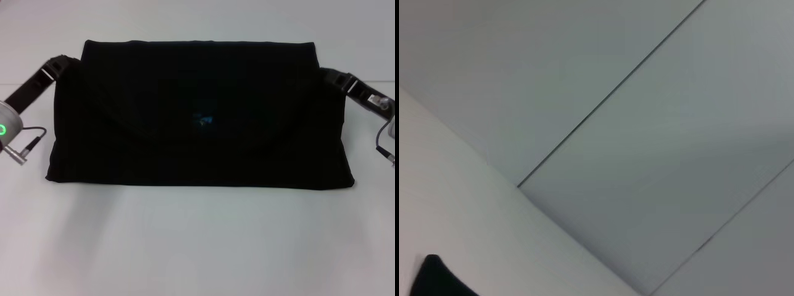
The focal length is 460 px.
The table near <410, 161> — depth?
579 mm.
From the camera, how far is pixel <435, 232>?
480 mm.
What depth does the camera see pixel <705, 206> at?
991 mm.
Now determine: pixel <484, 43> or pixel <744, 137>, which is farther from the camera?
Pixel <744, 137>.
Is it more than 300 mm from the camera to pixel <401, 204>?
Yes.
